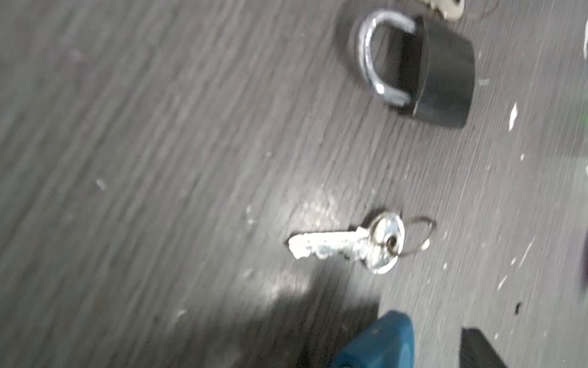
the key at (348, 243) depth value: 11cm
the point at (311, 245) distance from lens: 10cm
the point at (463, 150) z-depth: 13cm
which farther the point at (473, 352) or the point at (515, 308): the point at (515, 308)
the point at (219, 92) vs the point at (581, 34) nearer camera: the point at (219, 92)
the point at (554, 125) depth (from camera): 17cm
